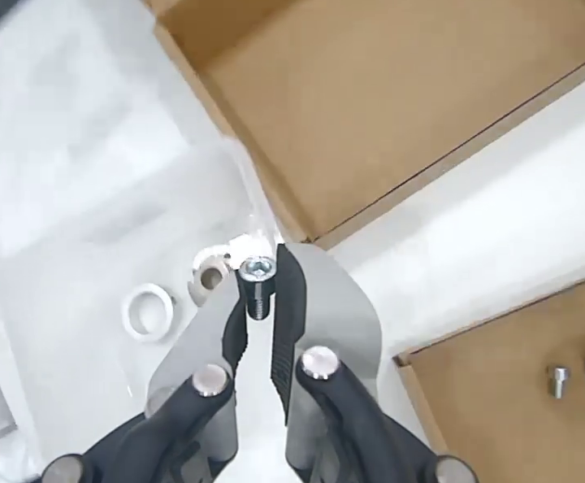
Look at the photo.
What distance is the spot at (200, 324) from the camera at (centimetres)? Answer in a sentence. The spot at (200, 324) has a depth from the camera of 10.1 cm.
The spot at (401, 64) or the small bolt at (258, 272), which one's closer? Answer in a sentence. Comparing how far the small bolt at (258, 272) and the spot at (401, 64) are from the camera, the nearer is the small bolt at (258, 272).
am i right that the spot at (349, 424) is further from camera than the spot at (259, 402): No.
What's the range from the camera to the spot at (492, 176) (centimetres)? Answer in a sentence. The photo places the spot at (492, 176) at a depth of 29.8 cm.
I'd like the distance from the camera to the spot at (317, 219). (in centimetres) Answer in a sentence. Looking through the camera, the spot at (317, 219) is about 31.8 cm away.
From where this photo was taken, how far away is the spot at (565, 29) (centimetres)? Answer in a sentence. Looking through the camera, the spot at (565, 29) is about 30.3 cm away.
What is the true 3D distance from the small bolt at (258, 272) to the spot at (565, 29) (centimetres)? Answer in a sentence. The vector from the small bolt at (258, 272) to the spot at (565, 29) has a length of 33.5 cm.
